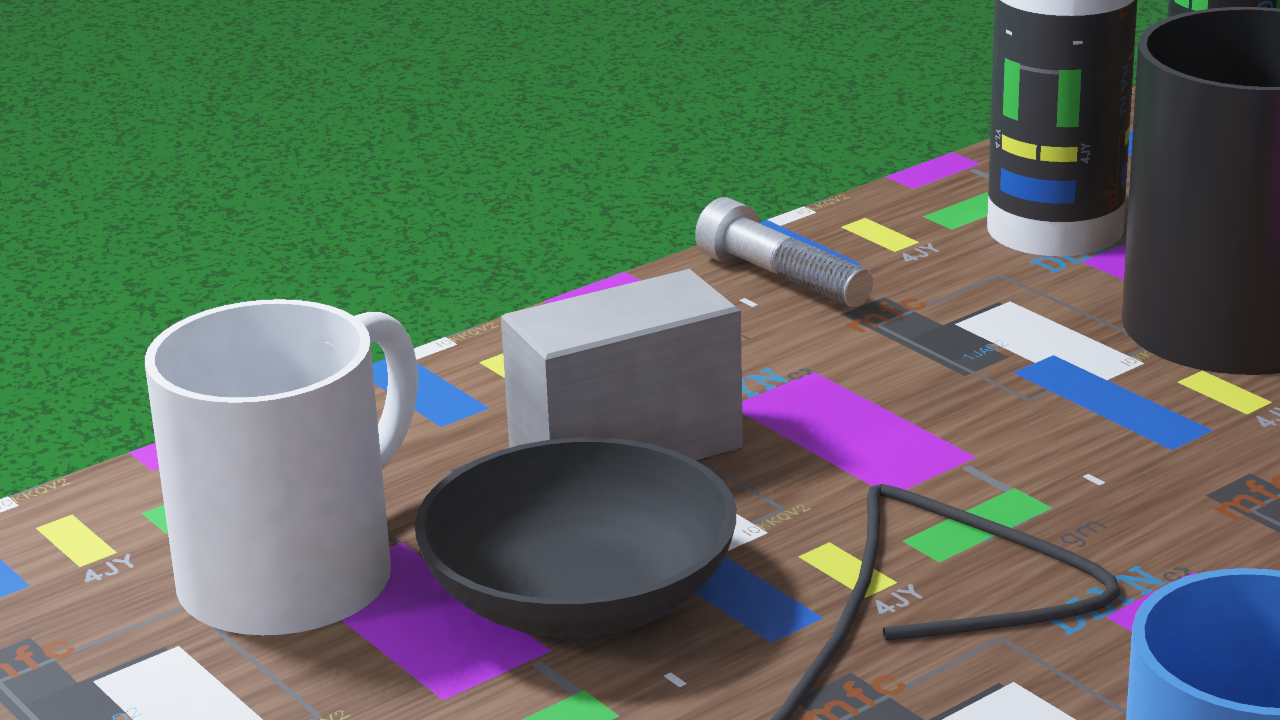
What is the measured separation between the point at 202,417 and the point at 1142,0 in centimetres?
252.7

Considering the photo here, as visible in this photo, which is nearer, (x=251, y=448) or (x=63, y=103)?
(x=251, y=448)

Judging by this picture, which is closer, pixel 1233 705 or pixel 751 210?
pixel 1233 705

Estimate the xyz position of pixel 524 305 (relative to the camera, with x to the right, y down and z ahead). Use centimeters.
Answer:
(-11.0, -5.2, 243.7)

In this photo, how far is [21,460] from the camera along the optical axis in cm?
220.1

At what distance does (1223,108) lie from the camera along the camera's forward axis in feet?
2.897

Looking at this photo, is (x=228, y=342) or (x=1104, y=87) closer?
(x=228, y=342)

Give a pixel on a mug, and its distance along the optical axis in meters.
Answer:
(278, 460), 0.768 meters

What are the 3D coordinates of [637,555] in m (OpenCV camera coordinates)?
(-0.001, 0.063, 0.823)

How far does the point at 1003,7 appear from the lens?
990mm

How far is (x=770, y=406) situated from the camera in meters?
0.917

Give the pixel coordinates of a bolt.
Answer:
(778,253)

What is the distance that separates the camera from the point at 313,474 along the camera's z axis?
0.775m

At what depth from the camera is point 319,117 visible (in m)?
2.881

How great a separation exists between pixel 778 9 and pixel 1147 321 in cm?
224.6

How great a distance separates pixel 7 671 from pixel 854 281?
354 mm

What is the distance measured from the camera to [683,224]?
259.0 cm

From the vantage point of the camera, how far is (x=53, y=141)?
9.330 ft

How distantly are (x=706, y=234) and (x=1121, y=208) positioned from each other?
0.168m
